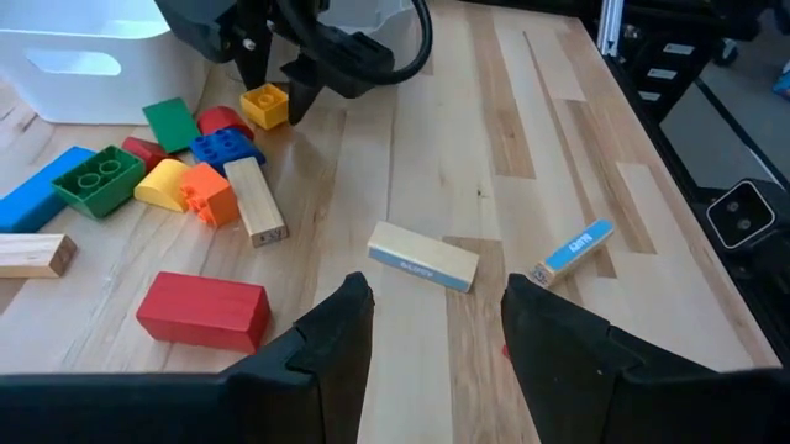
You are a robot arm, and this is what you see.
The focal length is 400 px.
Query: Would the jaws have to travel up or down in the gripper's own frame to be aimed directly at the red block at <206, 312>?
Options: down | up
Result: down
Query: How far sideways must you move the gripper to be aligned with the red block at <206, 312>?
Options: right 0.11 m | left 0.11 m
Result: left 0.11 m
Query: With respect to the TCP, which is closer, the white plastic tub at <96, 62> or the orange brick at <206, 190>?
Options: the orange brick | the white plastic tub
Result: the orange brick
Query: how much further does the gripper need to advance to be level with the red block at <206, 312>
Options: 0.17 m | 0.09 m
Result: 0.09 m
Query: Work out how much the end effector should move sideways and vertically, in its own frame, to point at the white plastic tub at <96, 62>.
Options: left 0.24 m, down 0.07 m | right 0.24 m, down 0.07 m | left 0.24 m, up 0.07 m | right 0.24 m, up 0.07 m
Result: left 0.24 m, up 0.07 m
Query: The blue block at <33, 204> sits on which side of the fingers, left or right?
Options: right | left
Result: left
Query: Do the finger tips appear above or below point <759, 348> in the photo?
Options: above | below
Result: above
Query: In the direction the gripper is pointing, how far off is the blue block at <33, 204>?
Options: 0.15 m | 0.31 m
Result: 0.15 m
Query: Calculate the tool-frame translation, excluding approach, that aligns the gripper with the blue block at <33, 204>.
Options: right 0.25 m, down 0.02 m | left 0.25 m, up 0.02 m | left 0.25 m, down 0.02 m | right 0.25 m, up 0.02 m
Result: left 0.25 m, down 0.02 m
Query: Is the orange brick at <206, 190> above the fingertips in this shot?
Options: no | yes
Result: yes
